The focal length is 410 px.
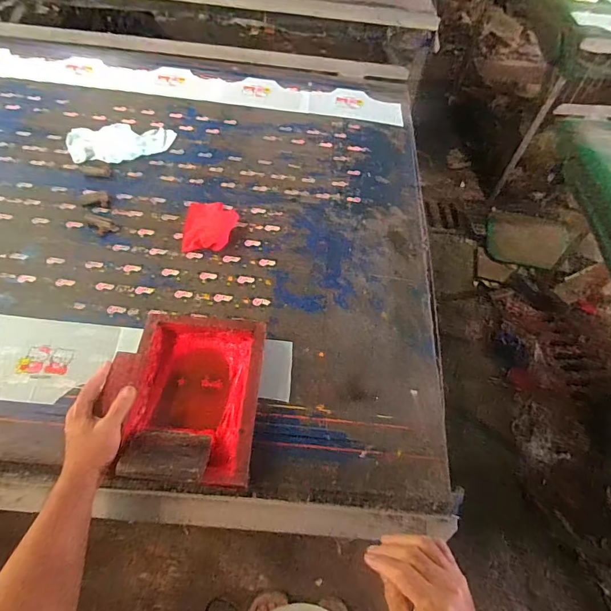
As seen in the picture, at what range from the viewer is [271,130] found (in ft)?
3.701

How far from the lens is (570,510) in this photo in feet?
5.277

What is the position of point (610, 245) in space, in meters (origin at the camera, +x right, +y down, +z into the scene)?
(0.866, -0.169, 1.165)

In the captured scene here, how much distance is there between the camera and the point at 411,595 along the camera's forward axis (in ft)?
1.362

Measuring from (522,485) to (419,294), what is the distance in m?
1.257

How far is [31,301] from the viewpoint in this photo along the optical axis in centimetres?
78.7

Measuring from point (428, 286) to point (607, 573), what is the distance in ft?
4.667

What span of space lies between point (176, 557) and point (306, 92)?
1.614m

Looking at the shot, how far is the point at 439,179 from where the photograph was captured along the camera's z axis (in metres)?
2.546

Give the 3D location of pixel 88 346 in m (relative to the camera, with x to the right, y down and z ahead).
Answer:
(-0.394, 0.074, 0.742)

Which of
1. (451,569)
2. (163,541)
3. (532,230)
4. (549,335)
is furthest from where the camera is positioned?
(532,230)

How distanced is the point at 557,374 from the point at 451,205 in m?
1.119

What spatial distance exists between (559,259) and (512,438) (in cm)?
101.2

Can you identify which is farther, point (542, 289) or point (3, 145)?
point (542, 289)

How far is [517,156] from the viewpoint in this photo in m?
2.217

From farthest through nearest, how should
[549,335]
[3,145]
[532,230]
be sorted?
1. [532,230]
2. [549,335]
3. [3,145]

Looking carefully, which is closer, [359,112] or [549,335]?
[359,112]

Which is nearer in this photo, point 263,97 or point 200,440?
point 200,440

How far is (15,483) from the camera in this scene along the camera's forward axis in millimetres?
642

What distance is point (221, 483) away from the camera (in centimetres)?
60.7

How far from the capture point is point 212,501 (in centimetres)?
61.5

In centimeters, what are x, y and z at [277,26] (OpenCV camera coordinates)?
(-12.4, -122.5, 179.8)

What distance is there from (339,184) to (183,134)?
445mm
